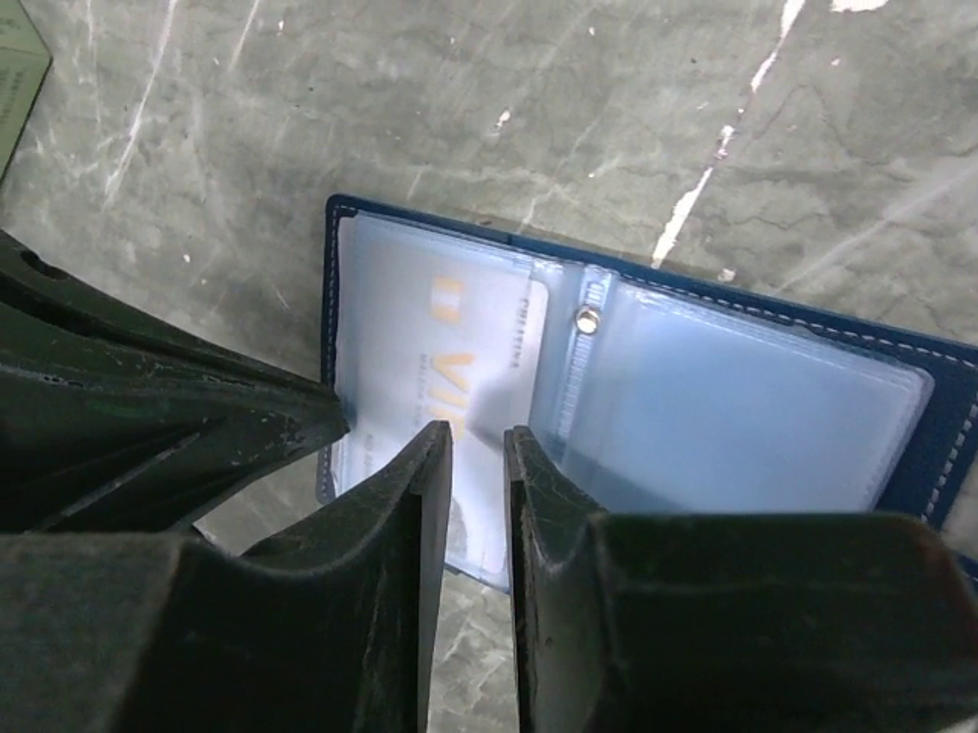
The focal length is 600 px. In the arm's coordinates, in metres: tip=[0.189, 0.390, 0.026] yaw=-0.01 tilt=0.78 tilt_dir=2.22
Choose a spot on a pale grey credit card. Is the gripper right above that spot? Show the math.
Pale grey credit card: at (439, 336)
Where the gripper would land: (506, 418)
Gap right in the image ≈ -0.020 m
Gap up in the image ≈ 0.019 m
Image right, in the arm's axes = (cos(yaw), sin(yaw)) = (cos(-0.01), sin(-0.01)) = (1.000, -0.010)
Image up, in the arm's axes = (-sin(yaw), cos(yaw)) = (0.010, 1.000)
Move = gap right · image right + gap up · image up = -0.020 · (1.000, -0.010) + 0.019 · (0.010, 1.000) = (-0.020, 0.019) m
Target = tip + move = (0.189, 0.390) + (-0.020, 0.019) = (0.169, 0.409) m
Length of the move = √((-0.020)² + 0.019²) = 0.028 m
Lined up (within 0.02 m)? 0.028 ≥ 0.02, so no
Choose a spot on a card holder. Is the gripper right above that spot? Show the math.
Card holder: at (758, 403)
Where the gripper would land: (506, 418)
Gap right in the image ≈ 0.059 m
Gap up in the image ≈ 0.015 m
Image right, in the arm's axes = (cos(yaw), sin(yaw)) = (cos(-0.01), sin(-0.01)) = (1.000, -0.010)
Image up, in the arm's axes = (-sin(yaw), cos(yaw)) = (0.010, 1.000)
Move = gap right · image right + gap up · image up = 0.059 · (1.000, -0.010) + 0.015 · (0.010, 1.000) = (0.059, 0.014) m
Target = tip + move = (0.189, 0.390) + (0.059, 0.014) = (0.248, 0.404) m
Length of the move = √(0.059² + 0.014²) = 0.061 m
Lined up (within 0.02 m)? 0.061 ≥ 0.02, so no
